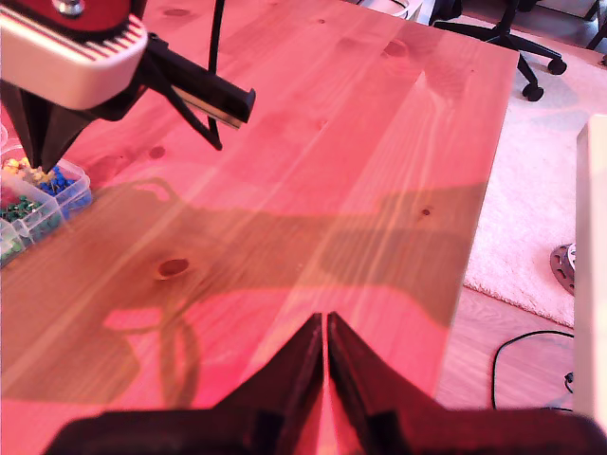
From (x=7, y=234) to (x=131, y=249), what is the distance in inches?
2.34

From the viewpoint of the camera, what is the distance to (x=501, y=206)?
1.290m

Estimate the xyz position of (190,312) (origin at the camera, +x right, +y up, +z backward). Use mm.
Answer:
(-61, -41, -219)

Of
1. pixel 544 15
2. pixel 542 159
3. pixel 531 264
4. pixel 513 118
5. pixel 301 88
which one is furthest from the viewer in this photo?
pixel 544 15

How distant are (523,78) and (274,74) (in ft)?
6.144

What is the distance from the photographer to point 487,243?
3.870 feet

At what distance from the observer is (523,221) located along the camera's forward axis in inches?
49.49

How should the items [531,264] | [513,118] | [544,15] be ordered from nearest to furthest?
[531,264], [513,118], [544,15]

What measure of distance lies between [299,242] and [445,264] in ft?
0.294

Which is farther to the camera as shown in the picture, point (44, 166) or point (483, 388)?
point (483, 388)

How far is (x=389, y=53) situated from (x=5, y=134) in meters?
0.348

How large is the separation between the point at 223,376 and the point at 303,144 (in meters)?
0.188

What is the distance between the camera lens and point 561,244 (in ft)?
3.965

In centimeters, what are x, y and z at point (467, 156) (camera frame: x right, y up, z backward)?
(12.4, 6.0, -34.0)

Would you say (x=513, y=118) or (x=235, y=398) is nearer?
(x=235, y=398)

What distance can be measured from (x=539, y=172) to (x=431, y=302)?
55.09 inches

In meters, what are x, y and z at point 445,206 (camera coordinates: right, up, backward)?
(0.093, 0.018, -0.297)

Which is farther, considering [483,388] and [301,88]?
[483,388]

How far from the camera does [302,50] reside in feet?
1.404

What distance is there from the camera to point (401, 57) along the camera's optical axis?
44.4 centimetres

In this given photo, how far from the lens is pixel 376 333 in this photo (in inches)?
8.78

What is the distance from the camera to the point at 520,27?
232.0cm

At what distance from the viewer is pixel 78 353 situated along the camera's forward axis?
199 millimetres
